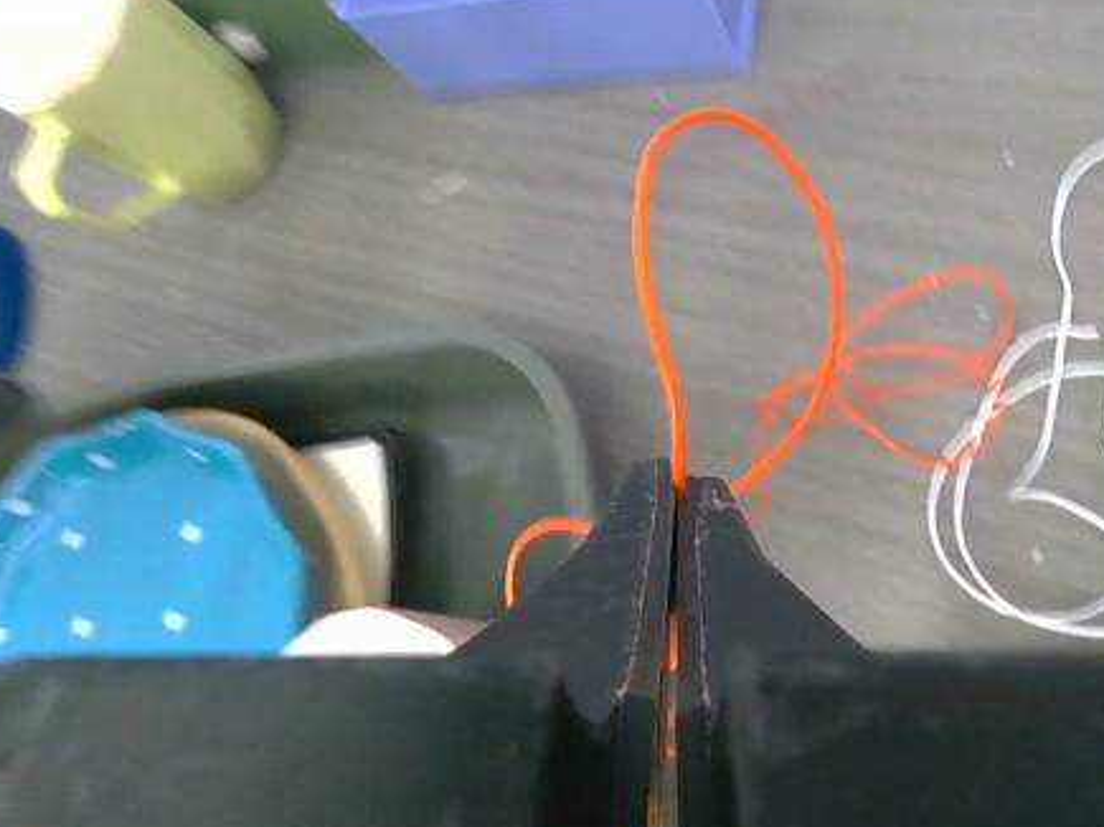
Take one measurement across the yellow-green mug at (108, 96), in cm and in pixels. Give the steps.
Actual size ~ 10.6 cm
Endpoints: (18, 187), (189, 17)
Size in the image = sqrt((189 - 18)**2 + (187 - 17)**2) = 241 px
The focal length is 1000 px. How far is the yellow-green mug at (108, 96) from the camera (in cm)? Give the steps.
Distance = focal length * actual size / size in the image = 1000 * 10.6 / 241 = 44.0 cm
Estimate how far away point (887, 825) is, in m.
0.031
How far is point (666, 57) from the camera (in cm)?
43.1
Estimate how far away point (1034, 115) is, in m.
0.385
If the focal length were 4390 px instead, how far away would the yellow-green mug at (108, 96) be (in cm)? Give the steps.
Distance = focal length * actual size / size in the image = 4390 * 10.6 / 241 = 193.1 cm
